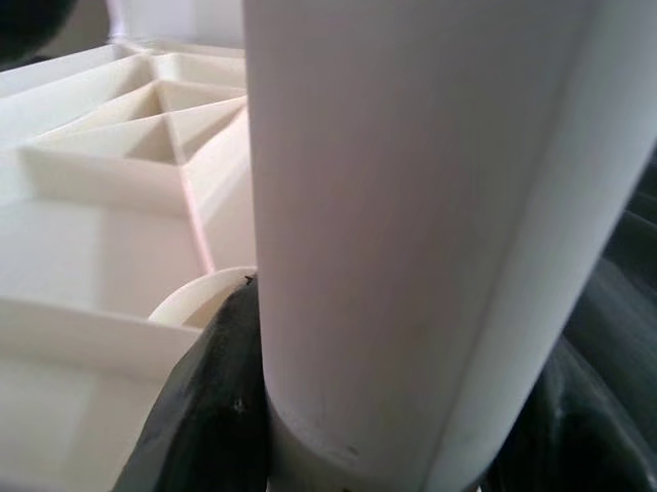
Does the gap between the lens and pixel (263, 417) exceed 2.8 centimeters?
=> yes
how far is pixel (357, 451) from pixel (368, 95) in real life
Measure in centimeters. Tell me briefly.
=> Roughly 4.5 centimeters in a straight line.
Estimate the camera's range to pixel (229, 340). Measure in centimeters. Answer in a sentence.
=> I'd say 6.3 centimeters.
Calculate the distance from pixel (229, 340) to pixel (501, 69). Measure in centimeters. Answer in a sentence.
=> That's roughly 5.1 centimeters.
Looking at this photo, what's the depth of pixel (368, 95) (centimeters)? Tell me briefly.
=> Looks like 4.9 centimeters.
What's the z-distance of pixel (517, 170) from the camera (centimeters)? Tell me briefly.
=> Depth: 4.9 centimeters.
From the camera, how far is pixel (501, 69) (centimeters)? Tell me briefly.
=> 4.5 centimeters or so.
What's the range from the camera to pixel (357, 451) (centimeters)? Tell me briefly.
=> Estimated at 5.5 centimeters.
